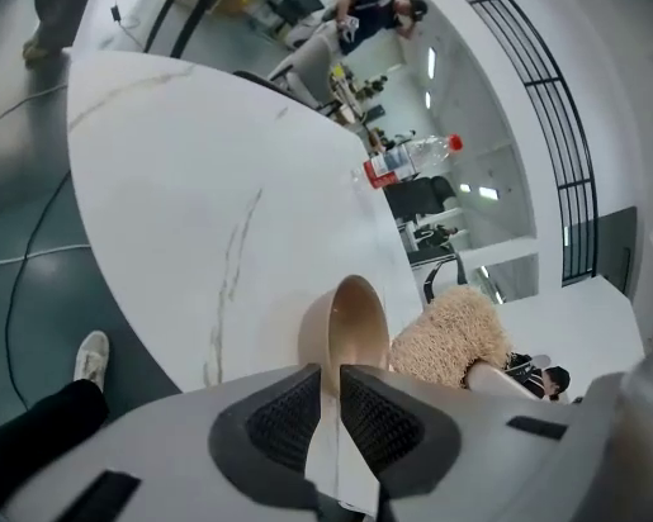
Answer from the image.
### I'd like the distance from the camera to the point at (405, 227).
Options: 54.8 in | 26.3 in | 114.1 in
114.1 in

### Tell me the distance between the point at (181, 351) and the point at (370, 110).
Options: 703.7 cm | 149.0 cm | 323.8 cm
703.7 cm

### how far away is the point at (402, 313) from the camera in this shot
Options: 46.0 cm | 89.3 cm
46.0 cm

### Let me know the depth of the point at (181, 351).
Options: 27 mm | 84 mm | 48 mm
84 mm

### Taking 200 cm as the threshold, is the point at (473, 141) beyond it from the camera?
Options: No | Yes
Yes

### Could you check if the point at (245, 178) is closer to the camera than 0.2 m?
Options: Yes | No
Yes

